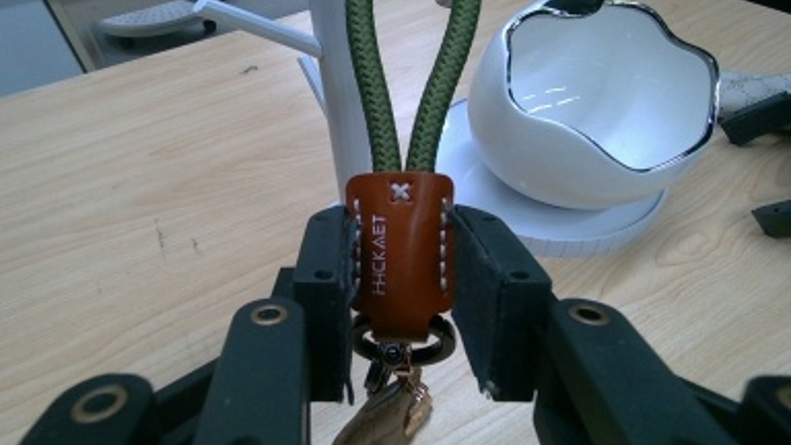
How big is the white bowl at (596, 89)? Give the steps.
Physical size ≈ 12.4 cm
Opposite edges: (480, 66), (707, 141)
Size in pixels = sqrt((707 - 480)^2 + (141 - 66)^2) = 239 px
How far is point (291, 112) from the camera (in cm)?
39.5
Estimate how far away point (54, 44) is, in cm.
130.8
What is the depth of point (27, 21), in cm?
124.6
